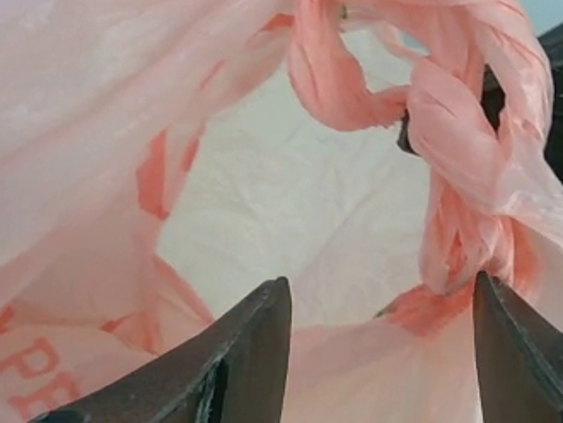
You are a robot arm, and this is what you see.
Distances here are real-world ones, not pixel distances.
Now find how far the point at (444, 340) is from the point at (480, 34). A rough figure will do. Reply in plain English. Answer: Estimated: 8 cm.
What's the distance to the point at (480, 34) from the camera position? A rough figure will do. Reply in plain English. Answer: About 15 cm.
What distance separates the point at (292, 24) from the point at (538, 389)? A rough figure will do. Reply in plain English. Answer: It's about 12 cm.
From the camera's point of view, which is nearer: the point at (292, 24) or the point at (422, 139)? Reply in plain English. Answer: The point at (422, 139) sits closer.
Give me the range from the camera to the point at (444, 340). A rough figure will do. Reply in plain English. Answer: It's 17 cm away.
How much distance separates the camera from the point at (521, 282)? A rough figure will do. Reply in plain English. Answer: About 15 cm from the camera.
